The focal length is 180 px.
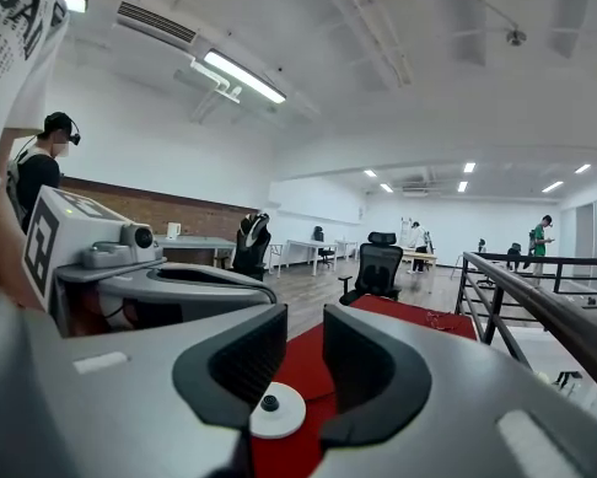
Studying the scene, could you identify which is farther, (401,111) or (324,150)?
(324,150)

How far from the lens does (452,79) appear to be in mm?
1385

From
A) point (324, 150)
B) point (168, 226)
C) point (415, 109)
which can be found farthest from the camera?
point (324, 150)

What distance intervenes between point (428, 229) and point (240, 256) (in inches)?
216.23

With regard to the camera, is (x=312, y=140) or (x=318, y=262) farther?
(x=318, y=262)

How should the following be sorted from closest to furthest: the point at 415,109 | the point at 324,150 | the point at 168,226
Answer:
1. the point at 415,109
2. the point at 168,226
3. the point at 324,150

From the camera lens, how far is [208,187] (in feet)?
9.668

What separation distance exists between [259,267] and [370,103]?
2870 millimetres

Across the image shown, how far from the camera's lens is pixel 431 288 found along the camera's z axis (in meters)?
3.168

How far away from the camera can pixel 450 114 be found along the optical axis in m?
1.541

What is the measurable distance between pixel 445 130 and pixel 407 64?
98.6cm

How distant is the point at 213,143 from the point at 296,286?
9.730 feet

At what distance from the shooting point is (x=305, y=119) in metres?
3.105

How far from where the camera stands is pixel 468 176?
3.855 metres

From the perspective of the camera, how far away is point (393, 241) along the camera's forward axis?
1.917m

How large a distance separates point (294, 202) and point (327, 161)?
171.8cm

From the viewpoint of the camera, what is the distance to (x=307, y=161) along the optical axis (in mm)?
3108

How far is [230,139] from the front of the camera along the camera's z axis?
3.022 metres

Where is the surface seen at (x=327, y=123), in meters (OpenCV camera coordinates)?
(0.495, -1.987, 2.775)

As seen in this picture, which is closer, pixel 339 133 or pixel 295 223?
pixel 339 133

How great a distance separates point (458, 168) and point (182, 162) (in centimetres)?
643.0

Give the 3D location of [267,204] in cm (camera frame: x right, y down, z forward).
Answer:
(-67.9, -73.3, 388.3)

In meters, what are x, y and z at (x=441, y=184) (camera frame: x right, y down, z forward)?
(4.311, -1.515, 4.501)
